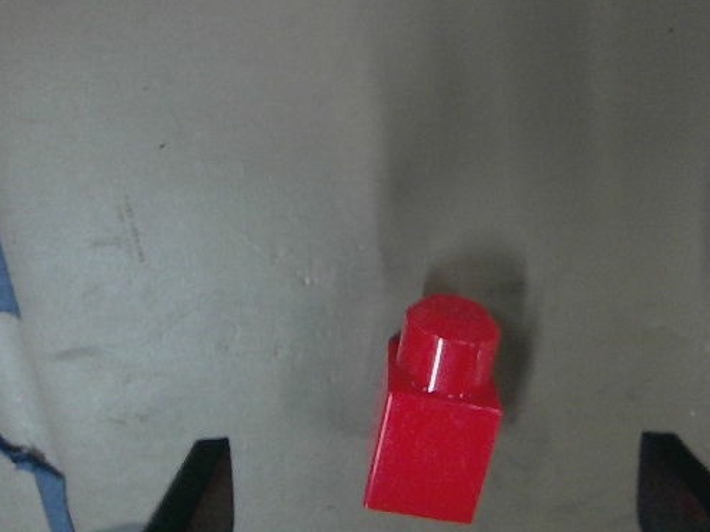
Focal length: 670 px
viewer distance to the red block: 176 mm
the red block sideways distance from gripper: right by 4 mm
